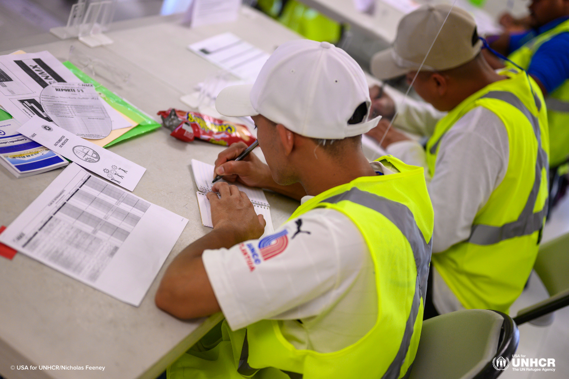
The snack bag lies at roughly 1198 mm from the camera.
From the camera's viewpoint, the closer of the gray baseball cap at <423, 37> and the white baseball cap at <305, 92> is the white baseball cap.
The picture puts the green folder at <119, 106> at a depth of 1160 mm.
